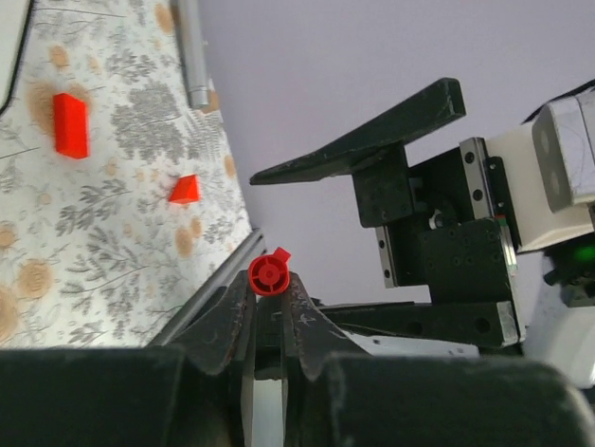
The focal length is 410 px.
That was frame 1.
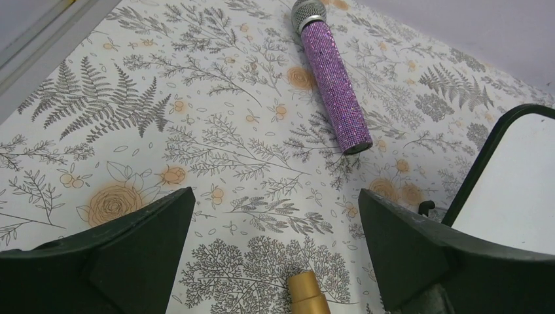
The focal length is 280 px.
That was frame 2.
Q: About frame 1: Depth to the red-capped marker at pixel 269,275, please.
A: 130 millimetres
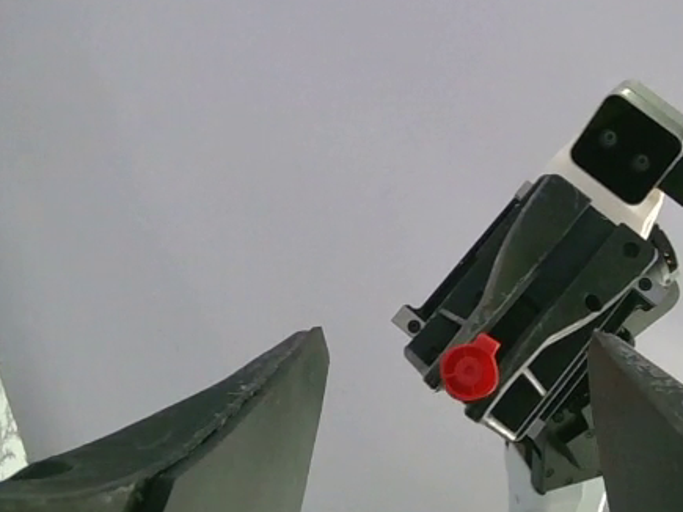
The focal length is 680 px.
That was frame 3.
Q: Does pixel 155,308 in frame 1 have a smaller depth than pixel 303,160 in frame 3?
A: Yes
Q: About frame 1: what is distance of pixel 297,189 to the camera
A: 742 millimetres
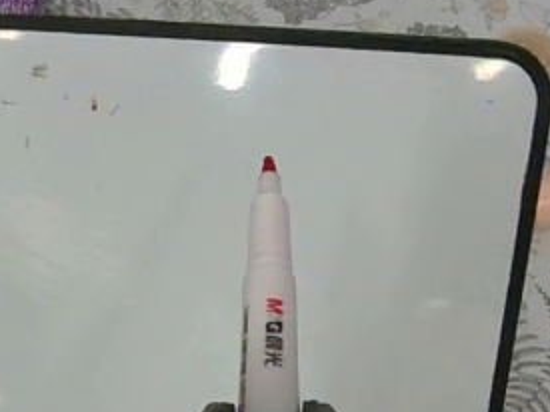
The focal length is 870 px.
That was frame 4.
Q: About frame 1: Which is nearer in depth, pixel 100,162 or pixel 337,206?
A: Pixel 100,162
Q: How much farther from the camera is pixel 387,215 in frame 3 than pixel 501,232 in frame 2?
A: 537 millimetres
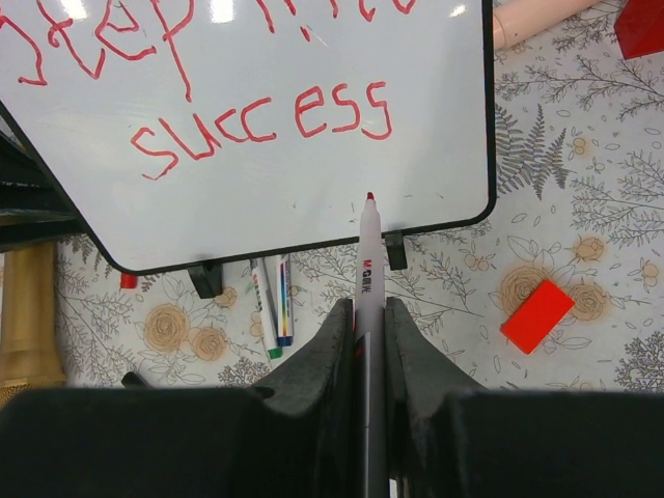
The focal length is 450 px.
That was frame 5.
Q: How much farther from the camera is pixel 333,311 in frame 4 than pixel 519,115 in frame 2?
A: 161 millimetres
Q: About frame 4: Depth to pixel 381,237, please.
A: 322 millimetres
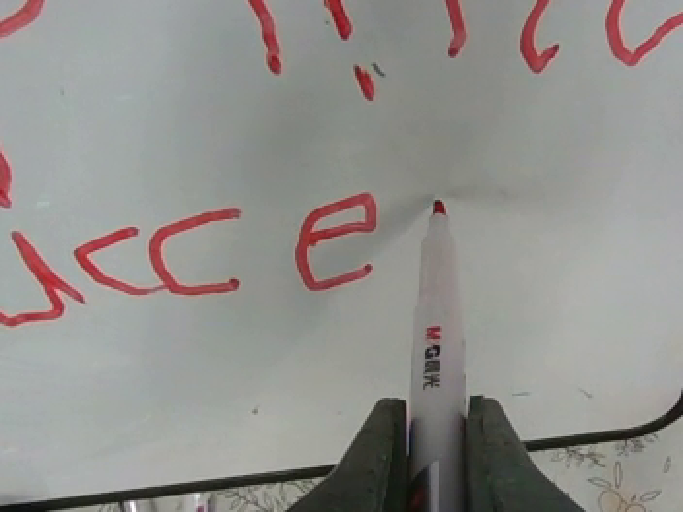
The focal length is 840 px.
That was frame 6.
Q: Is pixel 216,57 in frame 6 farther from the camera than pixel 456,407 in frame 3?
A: No
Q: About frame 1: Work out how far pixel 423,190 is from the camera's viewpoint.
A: 250 millimetres
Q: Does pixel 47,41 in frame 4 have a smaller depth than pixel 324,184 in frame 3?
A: Yes
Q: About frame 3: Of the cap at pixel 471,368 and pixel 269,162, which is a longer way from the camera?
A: Pixel 269,162
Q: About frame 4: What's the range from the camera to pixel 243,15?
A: 556 millimetres
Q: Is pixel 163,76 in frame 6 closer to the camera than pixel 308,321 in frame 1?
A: No
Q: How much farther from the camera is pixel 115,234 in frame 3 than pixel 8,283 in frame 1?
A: 446 millimetres
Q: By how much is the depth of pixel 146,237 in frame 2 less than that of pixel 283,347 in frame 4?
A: 50 millimetres
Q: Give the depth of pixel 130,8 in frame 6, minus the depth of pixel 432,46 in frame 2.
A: -355 millimetres
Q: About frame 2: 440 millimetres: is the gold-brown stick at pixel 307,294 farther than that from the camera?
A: No
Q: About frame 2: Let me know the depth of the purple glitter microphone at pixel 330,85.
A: 340 millimetres
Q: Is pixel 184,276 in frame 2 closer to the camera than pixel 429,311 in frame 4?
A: Yes
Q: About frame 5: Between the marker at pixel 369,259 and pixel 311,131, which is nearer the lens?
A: The marker at pixel 369,259
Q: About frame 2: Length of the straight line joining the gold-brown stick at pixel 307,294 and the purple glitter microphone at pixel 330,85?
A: 232 millimetres
